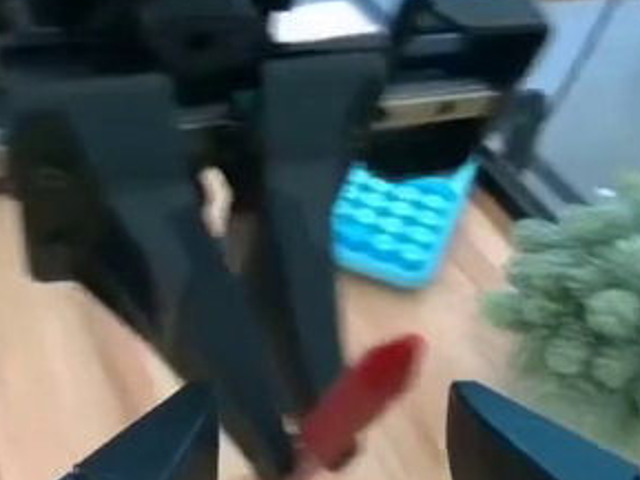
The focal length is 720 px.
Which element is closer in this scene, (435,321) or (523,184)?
(435,321)

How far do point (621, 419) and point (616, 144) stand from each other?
2014mm

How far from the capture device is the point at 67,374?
40.8cm

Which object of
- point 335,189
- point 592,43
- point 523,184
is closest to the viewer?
point 335,189

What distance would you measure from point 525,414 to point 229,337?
56mm

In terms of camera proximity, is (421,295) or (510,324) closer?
(510,324)

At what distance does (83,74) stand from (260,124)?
1.46 inches

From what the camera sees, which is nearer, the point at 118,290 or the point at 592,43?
the point at 118,290

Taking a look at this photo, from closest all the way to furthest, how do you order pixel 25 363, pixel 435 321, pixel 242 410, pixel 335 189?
1. pixel 242 410
2. pixel 335 189
3. pixel 25 363
4. pixel 435 321

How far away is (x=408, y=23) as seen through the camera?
0.593 ft

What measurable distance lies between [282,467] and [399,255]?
1.175 feet

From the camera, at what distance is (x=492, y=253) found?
1.735 feet

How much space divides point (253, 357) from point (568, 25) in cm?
285.4

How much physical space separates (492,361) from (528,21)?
0.309 metres

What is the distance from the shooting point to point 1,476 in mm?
357

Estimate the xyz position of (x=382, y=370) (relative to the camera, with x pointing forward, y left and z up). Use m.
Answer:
(0.108, -0.009, -0.020)

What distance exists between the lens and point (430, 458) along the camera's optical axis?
1.302 ft

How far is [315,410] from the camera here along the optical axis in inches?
4.96

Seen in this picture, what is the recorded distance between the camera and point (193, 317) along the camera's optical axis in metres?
0.131

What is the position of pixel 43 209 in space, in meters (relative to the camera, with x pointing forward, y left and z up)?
(0.145, 0.057, 0.006)

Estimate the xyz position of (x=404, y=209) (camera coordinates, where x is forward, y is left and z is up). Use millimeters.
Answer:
(513, -58, 21)

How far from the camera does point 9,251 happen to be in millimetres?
475

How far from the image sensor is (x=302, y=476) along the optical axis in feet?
0.427
